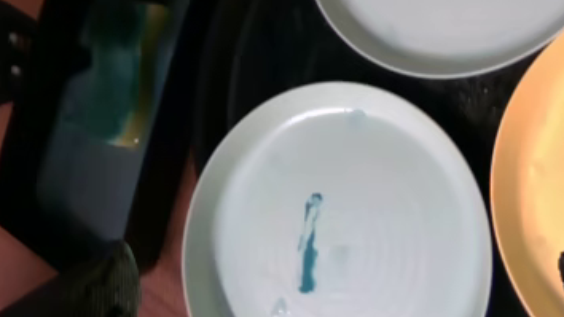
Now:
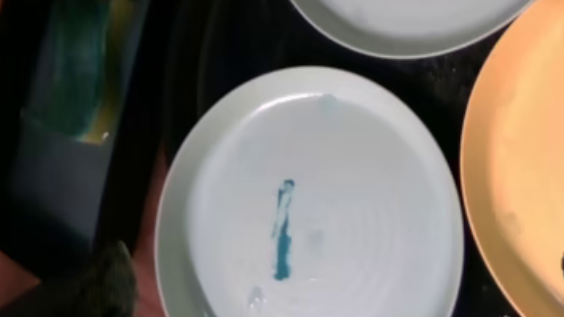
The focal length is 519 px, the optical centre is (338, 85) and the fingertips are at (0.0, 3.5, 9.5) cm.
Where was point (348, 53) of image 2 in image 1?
[379, 70]
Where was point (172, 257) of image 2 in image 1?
[199, 265]
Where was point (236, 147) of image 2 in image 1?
[266, 159]
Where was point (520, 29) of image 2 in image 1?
[555, 52]
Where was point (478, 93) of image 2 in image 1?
[510, 114]
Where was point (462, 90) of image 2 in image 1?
[494, 110]
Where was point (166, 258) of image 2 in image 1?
[193, 267]
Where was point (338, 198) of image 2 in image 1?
[365, 214]
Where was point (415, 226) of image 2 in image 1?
[442, 245]
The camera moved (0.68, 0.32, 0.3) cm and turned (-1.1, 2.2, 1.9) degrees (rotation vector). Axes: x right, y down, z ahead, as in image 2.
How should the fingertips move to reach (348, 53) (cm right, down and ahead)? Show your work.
Match in image 1: (379, 70)
Lens distortion: small, but there's too little parallax to triangulate reliably
Depth ~ 31.1 cm
Right of the camera = (x - centre x) * depth / focal length = (348 - 338) * 31.1 / 519 = 0.6 cm
Down from the camera = (y - centre y) * depth / focal length = (53 - 85) * 31.1 / 519 = -1.9 cm
From the fingertips = (right, down, depth) - fingertips = (0.6, -1.9, 31.1) - (0.0, 3.5, 9.5) = (0.6, -5.4, 21.6) cm
Would the fingertips close on that exact spot? no
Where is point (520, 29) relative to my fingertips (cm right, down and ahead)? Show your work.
Match in image 1: (555, 52)
Lens distortion: small, but there's too little parallax to triangulate reliably
Depth ~ 24.6 cm
Right of the camera = (x - centre x) * depth / focal length = (520 - 338) * 24.6 / 519 = 8.6 cm
Down from the camera = (y - centre y) * depth / focal length = (29 - 85) * 24.6 / 519 = -2.7 cm
From the fingertips = (right, down, depth) - fingertips = (8.6, -2.7, 24.6) - (0.0, 3.5, 9.5) = (8.6, -6.2, 15.1) cm
Would the fingertips close on that exact spot? no
